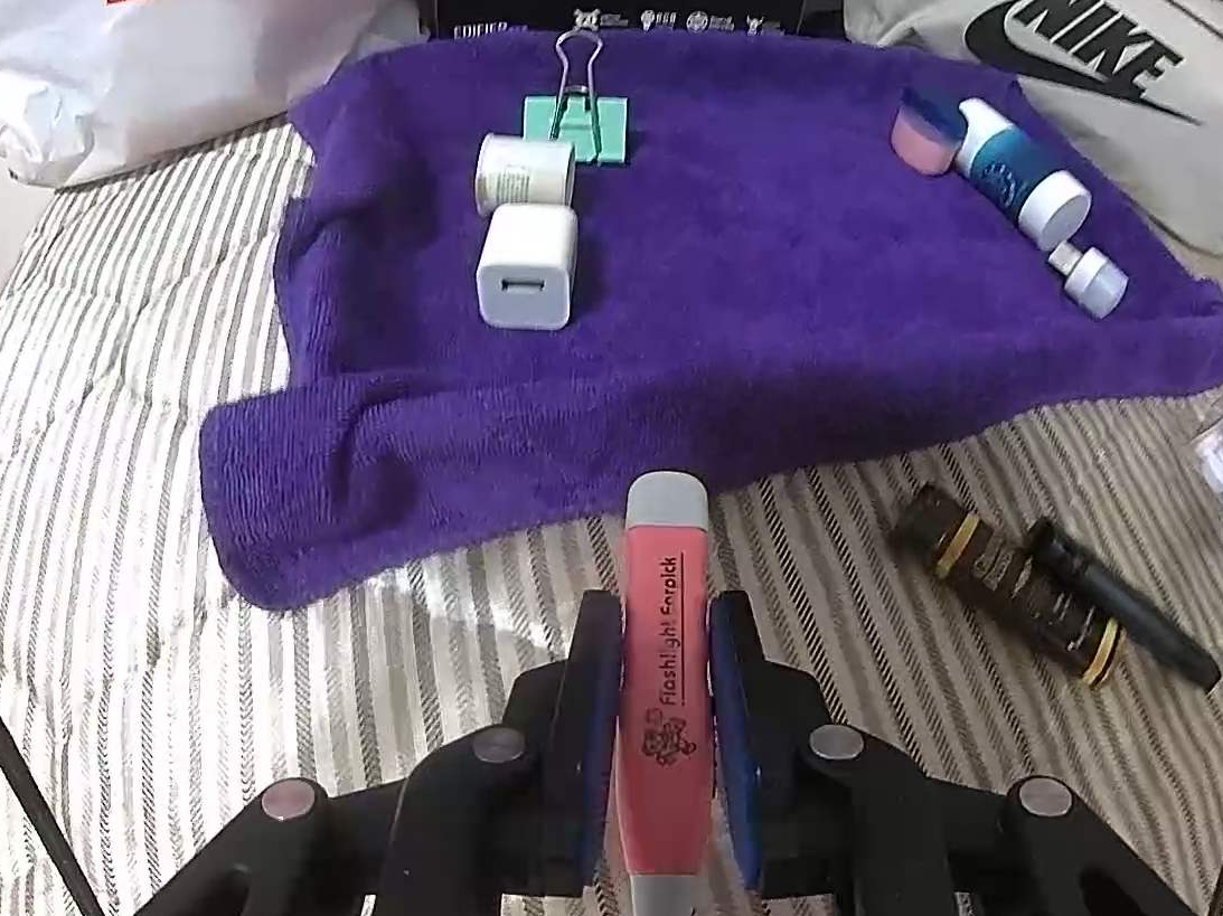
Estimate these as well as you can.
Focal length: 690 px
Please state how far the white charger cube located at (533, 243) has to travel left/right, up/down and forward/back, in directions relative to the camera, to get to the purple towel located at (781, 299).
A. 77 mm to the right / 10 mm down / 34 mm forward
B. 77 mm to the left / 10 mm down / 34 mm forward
A
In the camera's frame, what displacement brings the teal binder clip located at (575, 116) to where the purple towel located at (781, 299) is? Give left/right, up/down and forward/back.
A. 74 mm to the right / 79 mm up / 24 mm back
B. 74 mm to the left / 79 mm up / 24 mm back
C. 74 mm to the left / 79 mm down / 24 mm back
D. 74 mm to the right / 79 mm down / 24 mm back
D
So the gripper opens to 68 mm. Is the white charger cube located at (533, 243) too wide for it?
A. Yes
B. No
B
